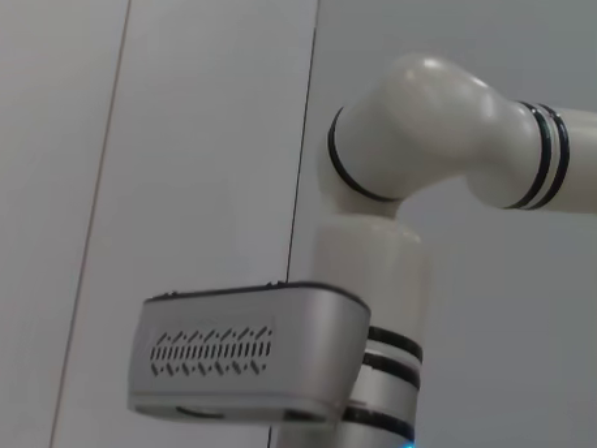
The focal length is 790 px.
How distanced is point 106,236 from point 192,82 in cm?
21.3

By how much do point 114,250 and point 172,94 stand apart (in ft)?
0.599

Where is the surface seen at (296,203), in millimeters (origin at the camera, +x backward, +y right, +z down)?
(-1060, -3, -27)

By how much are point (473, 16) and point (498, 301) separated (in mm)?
377

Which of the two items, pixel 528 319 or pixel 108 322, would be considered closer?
pixel 108 322

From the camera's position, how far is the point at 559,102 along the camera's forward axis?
976mm

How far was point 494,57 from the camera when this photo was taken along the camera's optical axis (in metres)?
1.016

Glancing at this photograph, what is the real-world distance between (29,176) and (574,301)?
0.609 m

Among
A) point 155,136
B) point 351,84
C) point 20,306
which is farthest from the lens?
point 351,84

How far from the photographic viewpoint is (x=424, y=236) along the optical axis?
3.248ft

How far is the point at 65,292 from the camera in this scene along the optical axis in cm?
68.1

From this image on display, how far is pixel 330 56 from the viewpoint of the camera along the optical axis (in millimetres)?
1095

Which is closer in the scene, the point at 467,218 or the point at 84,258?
the point at 84,258

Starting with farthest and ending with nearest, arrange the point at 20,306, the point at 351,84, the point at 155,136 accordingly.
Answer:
1. the point at 351,84
2. the point at 155,136
3. the point at 20,306

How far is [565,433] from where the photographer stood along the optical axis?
34.83 inches

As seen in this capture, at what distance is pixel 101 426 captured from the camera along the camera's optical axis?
0.722 m

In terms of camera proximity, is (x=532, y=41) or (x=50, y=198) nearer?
(x=50, y=198)

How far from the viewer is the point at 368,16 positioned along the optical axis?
1.091m

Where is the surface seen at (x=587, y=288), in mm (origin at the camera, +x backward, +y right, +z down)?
(-913, 327, 73)

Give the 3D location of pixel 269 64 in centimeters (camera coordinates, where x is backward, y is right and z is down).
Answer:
(-99.7, -3.7, -20.2)

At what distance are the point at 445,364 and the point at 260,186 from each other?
30.6cm

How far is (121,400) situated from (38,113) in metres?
0.277

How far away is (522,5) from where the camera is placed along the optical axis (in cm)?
102.1
